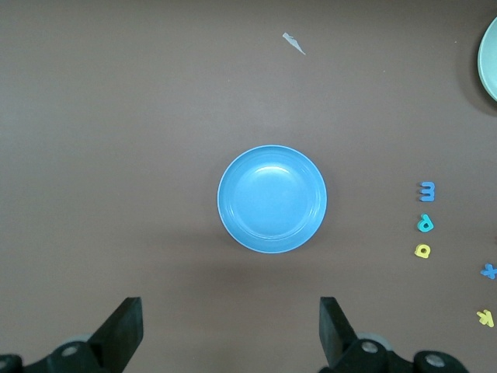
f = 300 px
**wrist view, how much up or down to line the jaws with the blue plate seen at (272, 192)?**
0.023 meters up

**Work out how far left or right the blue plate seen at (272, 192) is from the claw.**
0.049 meters right

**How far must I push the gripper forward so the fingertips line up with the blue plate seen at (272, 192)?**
0.400 meters

